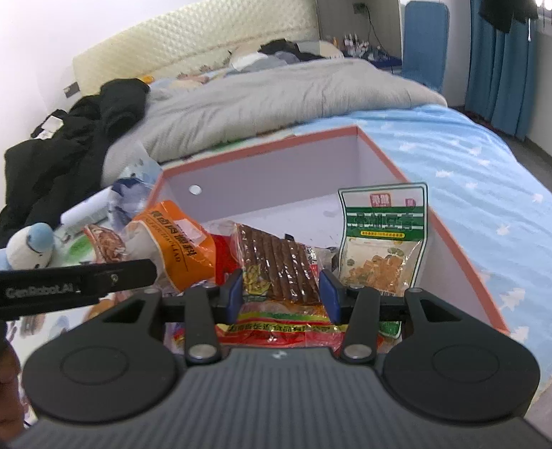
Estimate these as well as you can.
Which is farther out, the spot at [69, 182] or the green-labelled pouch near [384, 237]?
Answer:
spot at [69, 182]
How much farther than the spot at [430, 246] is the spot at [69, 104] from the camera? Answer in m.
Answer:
1.27
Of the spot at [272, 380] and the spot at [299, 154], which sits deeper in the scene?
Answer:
spot at [299, 154]
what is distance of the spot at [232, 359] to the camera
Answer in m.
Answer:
0.06
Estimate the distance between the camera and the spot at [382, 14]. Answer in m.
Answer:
1.25
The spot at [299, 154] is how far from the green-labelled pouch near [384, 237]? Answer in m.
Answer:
0.19
